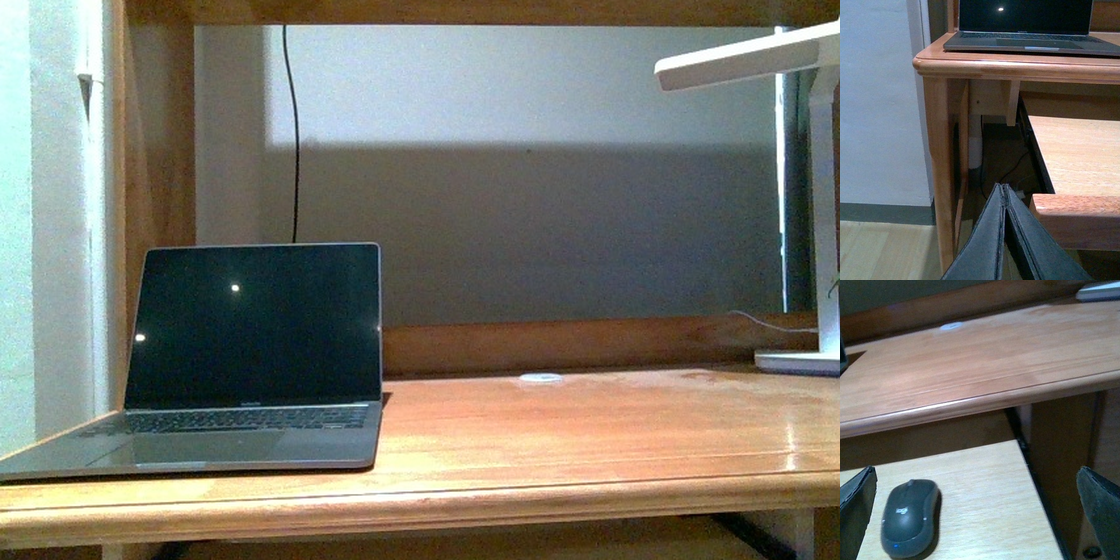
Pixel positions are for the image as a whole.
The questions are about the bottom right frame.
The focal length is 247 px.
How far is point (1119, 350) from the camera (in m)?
0.333
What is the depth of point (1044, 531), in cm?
22.9
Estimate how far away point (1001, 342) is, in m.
0.461
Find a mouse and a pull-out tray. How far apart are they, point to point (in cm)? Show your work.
Mouse: pixel (910, 518), depth ≈ 23.3 cm
Pull-out tray: pixel (983, 531), depth ≈ 24.2 cm
Gap across the image ≈ 7.2 cm
Depth gap = 24.2 - 23.3 = 0.9 cm
Straight-line distance = √(gap across the image² + depth gap²) = √(7.2² + 0.9²) = 7.3 cm
